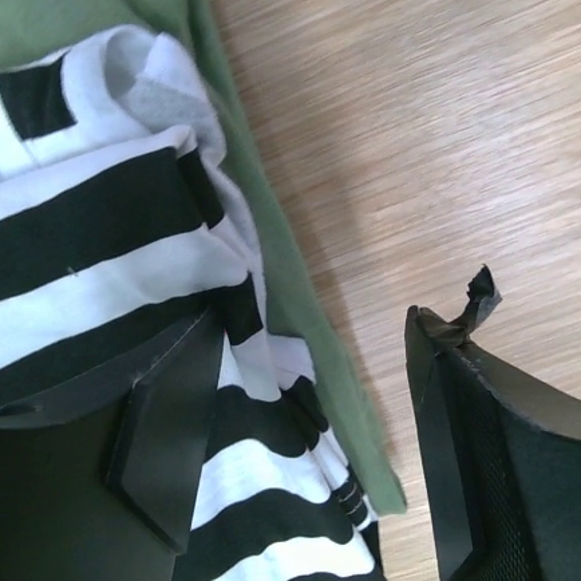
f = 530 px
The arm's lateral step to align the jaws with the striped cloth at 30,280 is 0.071 m left.
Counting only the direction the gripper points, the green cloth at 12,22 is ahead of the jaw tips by 0.052 m.
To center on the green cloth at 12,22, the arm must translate left.
